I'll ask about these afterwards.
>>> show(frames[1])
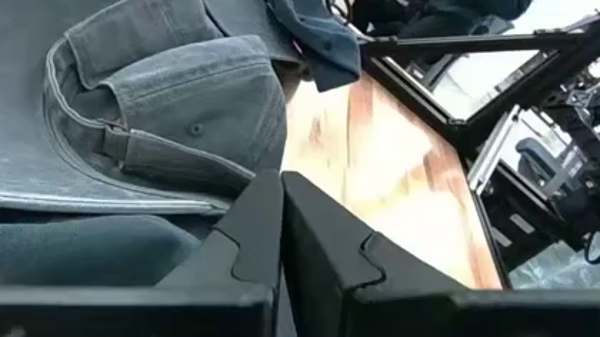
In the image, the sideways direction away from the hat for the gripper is right.
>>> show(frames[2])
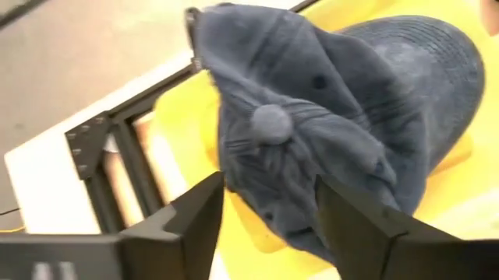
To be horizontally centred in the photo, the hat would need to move left.
